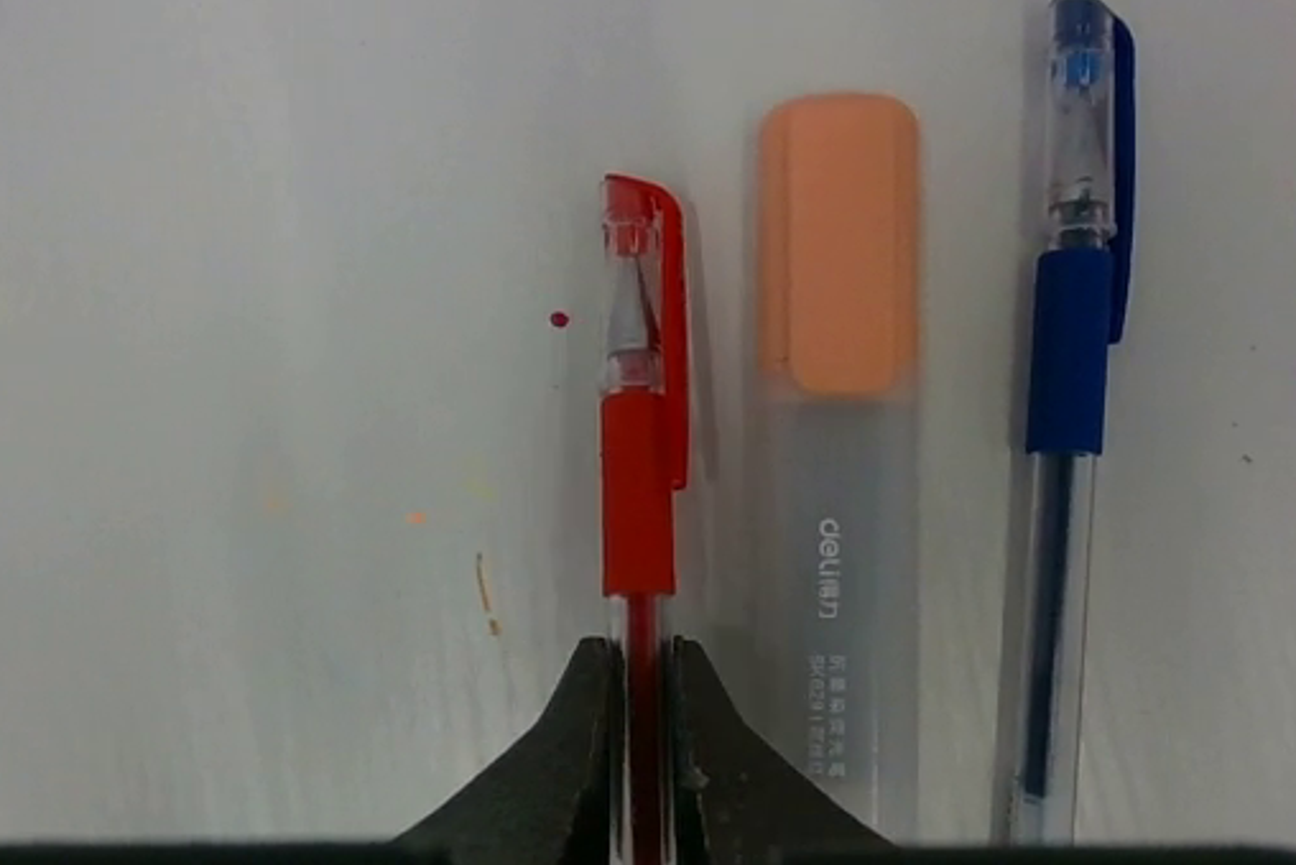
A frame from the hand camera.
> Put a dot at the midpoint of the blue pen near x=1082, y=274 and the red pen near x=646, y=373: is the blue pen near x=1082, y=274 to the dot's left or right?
right
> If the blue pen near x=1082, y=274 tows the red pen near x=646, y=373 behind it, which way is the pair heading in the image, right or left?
right
